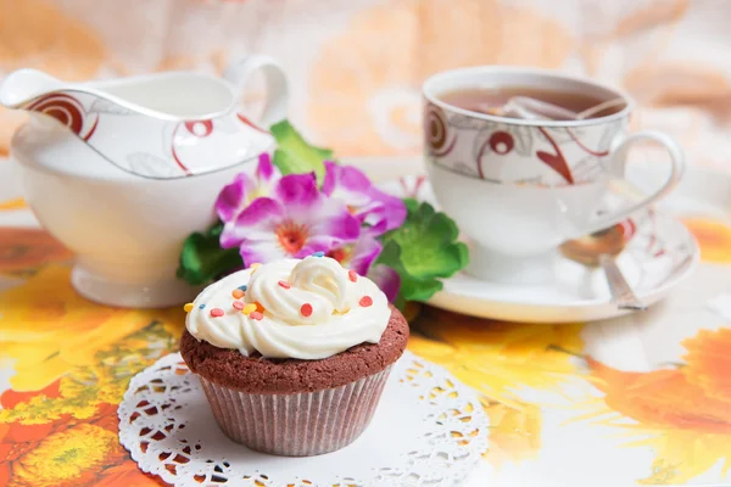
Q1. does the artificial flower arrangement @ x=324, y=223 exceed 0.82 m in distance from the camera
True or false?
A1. False.

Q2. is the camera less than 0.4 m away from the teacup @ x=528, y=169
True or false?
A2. False.

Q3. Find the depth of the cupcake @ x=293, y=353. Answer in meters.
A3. About 0.489 m.

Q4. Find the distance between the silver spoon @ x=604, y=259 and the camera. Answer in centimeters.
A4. About 62.8 cm.

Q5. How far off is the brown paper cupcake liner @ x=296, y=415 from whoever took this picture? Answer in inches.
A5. About 19.6 in.

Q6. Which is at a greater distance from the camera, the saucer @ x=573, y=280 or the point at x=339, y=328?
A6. The saucer @ x=573, y=280.

